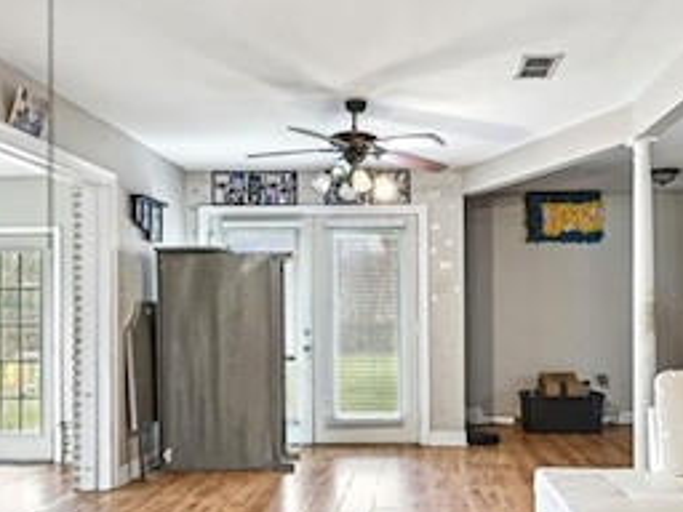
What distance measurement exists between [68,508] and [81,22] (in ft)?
9.80

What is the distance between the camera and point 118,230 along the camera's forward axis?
5379 mm

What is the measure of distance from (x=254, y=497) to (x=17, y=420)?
8.99ft

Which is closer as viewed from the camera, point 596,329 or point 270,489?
point 270,489

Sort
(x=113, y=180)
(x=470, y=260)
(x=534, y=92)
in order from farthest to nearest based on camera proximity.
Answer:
1. (x=470, y=260)
2. (x=113, y=180)
3. (x=534, y=92)

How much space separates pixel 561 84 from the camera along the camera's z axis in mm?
4304

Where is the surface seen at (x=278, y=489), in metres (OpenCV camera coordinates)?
(-0.42, 1.64, 5.05)

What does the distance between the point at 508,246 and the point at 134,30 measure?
5141 mm

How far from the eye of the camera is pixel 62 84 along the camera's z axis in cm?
448

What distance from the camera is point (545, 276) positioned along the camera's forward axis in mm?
7733

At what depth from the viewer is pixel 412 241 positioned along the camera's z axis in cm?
674

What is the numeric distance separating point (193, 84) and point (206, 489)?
8.89 ft

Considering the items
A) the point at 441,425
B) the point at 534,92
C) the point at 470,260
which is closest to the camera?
the point at 534,92

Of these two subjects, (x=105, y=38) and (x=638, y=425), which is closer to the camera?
(x=105, y=38)

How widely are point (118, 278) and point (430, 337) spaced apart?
2.80 meters

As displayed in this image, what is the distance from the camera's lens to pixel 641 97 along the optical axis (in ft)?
14.7

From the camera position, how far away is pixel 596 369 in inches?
300

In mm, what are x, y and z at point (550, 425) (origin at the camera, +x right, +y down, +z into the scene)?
(2078, 1678, 6956)

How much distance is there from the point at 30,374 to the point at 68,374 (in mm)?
712

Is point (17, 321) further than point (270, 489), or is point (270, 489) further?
point (17, 321)

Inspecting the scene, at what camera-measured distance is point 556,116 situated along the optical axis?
5040 mm

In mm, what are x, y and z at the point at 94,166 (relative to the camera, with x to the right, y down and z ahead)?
(-1600, -568, 5031)

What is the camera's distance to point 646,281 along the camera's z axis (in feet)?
15.5
